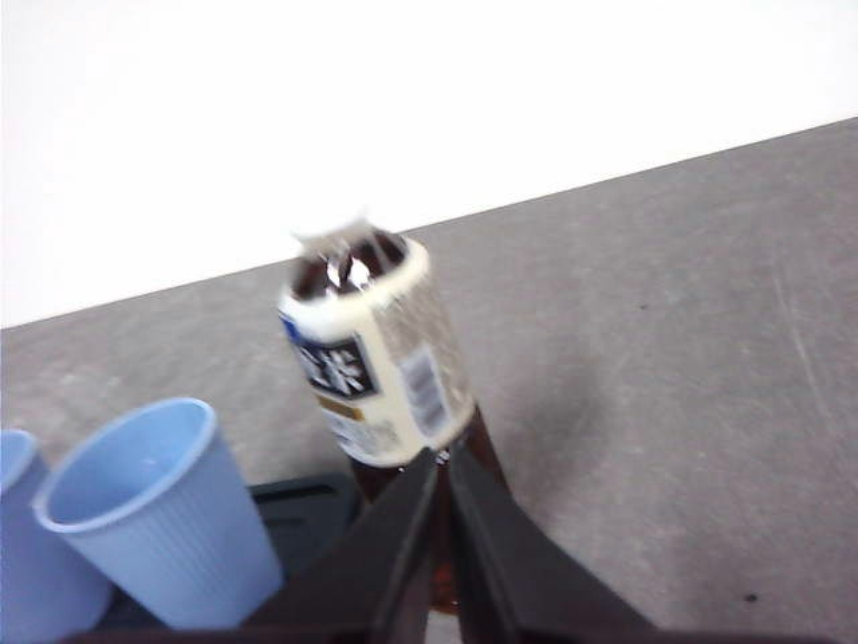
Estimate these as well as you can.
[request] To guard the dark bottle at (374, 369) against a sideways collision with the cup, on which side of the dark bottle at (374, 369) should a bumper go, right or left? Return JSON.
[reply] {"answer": "left"}
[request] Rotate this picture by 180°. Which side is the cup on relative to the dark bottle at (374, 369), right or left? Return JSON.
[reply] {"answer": "right"}
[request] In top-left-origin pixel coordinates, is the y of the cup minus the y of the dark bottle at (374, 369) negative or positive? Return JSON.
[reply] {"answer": "positive"}
